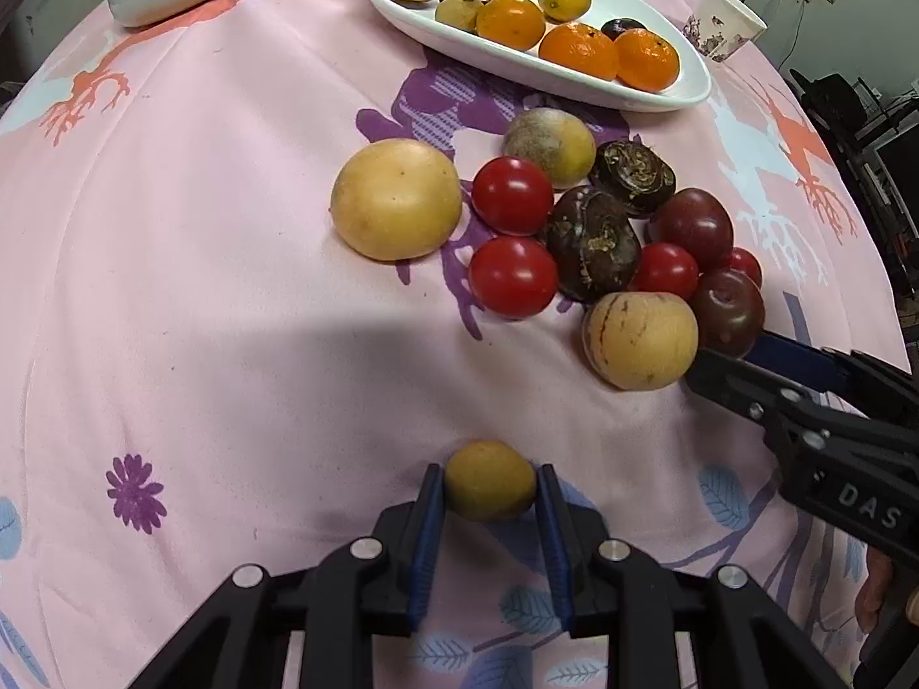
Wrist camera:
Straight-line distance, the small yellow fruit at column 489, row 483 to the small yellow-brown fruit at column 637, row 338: 2.5 in.
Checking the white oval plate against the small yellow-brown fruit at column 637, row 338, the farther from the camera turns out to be the white oval plate.
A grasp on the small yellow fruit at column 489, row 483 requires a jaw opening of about 1.1 in.
